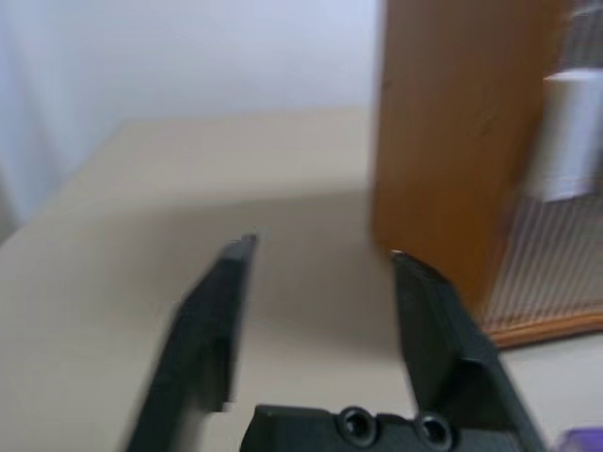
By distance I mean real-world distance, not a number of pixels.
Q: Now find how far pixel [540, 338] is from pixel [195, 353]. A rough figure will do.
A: 21 cm
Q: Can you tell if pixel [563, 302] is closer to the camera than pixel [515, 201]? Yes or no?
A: no
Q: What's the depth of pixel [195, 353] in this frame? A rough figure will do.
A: 7 cm
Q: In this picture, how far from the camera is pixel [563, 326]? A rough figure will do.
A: 21 cm
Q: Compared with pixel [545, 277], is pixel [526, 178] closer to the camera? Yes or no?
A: yes
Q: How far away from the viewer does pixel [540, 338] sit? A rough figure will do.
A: 20 cm
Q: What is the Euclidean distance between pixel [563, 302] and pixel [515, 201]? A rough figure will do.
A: 9 cm
